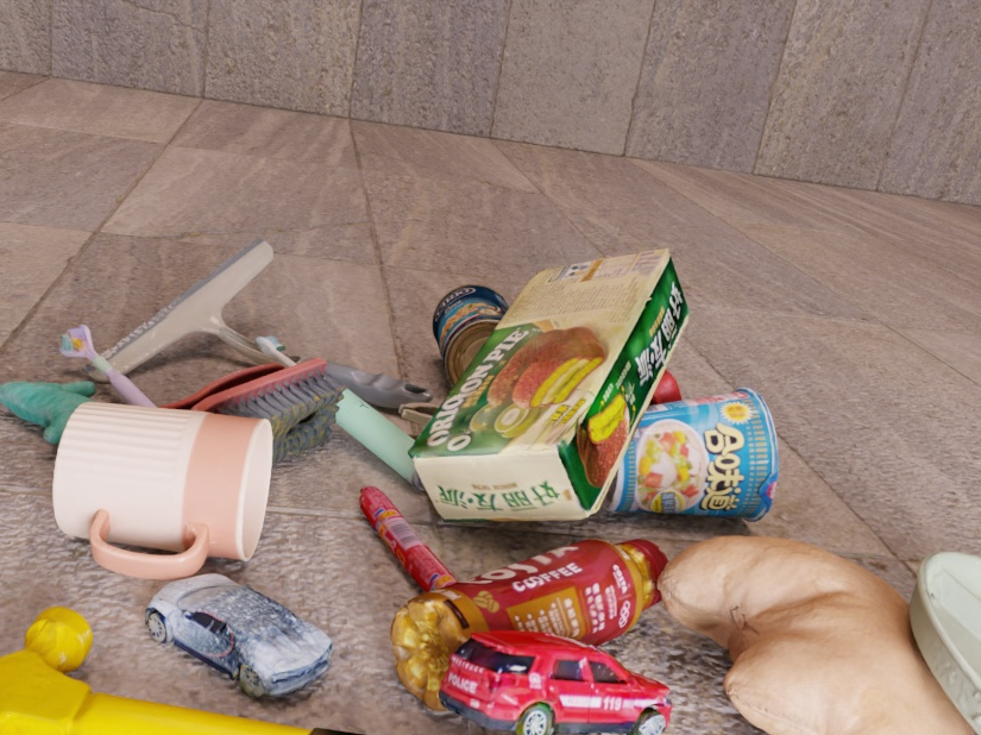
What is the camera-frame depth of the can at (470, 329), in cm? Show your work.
Edges: (506, 301), (448, 382)
Physical size parallel to the image plane ≈ 8.8 cm
Size in pixels = √((506 - 448)² + (382 - 301)²) = 100 px
Focal length ≈ 1090 px
Distance from the camera = focal length · physical size / size in pixels = 1090 · 8.8 / 100 = 95.9 cm
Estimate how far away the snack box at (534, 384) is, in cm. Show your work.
Edges: (665, 248), (473, 521)
Physical size parallel to the image plane ≈ 23.0 cm
Size in pixels = √((665 - 473)² + (521 - 248)²) = 334 px
Distance from the camera = focal length · physical size / size in pixels = 1090 · 23.0 / 334 = 75.1 cm
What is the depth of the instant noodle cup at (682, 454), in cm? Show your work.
Edges: (614, 478), (778, 478)
Physical size parallel to the image plane ≈ 11.6 cm
Size in pixels = 778 - 614 = 164 px
Distance from the camera = focal length · physical size / size in pixels = 1090 · 11.6 / 164 = 77.1 cm
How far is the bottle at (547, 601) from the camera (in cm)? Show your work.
Edges: (395, 666), (664, 556)
Physical size parallel to the image plane ≈ 15.5 cm
Size in pixels = √((664 - 395)² + (666 - 556)²) = 291 px
Distance from the camera = focal length · physical size / size in pixels = 1090 · 15.5 / 291 = 58.1 cm
